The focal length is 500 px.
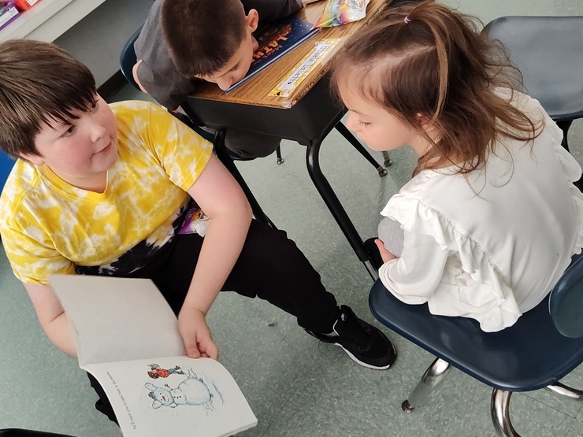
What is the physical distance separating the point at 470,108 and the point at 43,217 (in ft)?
2.56

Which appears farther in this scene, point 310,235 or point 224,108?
point 310,235

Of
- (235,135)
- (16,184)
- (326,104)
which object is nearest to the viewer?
(16,184)

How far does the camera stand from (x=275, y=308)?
1653mm

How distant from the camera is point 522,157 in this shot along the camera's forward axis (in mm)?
715

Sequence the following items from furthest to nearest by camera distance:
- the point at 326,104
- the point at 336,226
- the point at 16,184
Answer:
the point at 336,226 > the point at 326,104 > the point at 16,184

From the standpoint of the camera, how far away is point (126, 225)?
1045mm

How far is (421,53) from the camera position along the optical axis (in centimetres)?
66

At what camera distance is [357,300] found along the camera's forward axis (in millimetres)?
1526

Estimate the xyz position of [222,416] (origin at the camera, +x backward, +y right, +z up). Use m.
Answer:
(-0.89, -0.12, -0.35)

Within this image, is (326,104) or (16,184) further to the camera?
(326,104)

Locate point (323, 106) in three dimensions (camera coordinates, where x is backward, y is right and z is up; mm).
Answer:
(-1097, 70, 249)

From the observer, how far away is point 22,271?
95cm

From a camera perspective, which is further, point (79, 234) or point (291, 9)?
point (291, 9)

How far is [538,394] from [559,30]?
2.92 ft

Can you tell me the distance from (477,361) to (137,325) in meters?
0.60

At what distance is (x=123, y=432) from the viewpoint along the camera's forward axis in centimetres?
73

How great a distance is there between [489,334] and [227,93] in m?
0.73

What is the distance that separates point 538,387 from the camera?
2.46ft

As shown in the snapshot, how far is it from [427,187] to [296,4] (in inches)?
31.4

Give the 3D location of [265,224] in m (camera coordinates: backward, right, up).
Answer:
(-1.21, -0.06, -0.01)

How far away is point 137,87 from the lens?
4.93 ft

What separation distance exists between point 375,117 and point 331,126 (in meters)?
0.39
